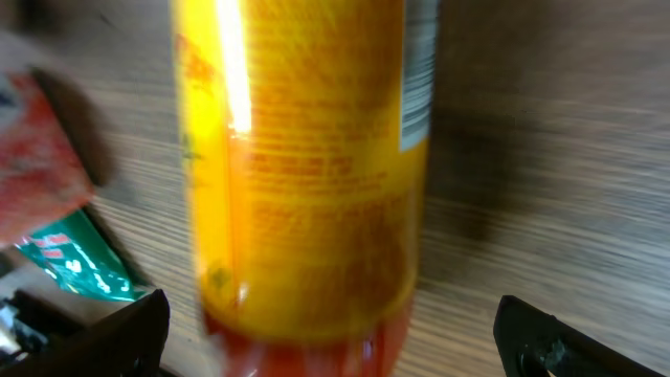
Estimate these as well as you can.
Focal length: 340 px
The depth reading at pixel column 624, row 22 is 6.7 centimetres.
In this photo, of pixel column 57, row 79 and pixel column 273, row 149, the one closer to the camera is pixel column 273, row 149.
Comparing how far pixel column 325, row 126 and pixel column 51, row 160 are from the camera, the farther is pixel column 51, row 160.
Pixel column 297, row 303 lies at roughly 7.7 centimetres from the camera.
